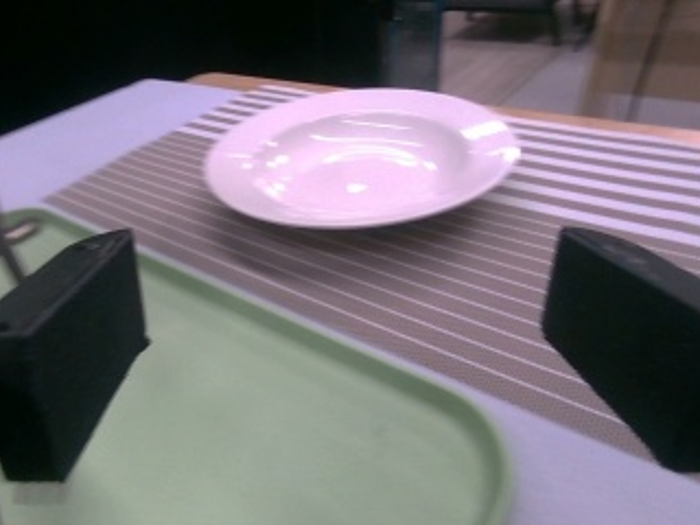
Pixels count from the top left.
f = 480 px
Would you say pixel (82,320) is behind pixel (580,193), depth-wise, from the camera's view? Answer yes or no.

no

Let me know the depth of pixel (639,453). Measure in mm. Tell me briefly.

The z-distance from the camera to pixel (639,453) is 187 millimeters.

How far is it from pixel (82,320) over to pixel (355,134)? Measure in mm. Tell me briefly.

As the crow flies, pixel (82,320) to pixel (355,134) is 350 millimeters.

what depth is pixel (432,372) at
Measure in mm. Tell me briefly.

Pixel (432,372) lies at roughly 219 millimeters from the camera.

